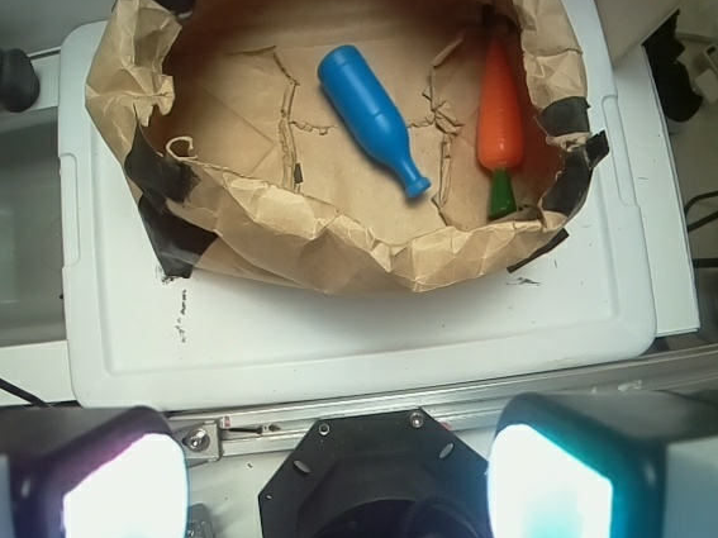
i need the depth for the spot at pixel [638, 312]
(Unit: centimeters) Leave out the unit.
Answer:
29.9
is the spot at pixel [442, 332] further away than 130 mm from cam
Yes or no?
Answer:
yes
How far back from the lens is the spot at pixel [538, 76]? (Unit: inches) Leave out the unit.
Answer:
8.3
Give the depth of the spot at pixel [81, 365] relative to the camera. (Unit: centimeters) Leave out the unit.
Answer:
26.6
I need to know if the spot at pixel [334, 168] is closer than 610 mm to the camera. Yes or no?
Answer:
yes
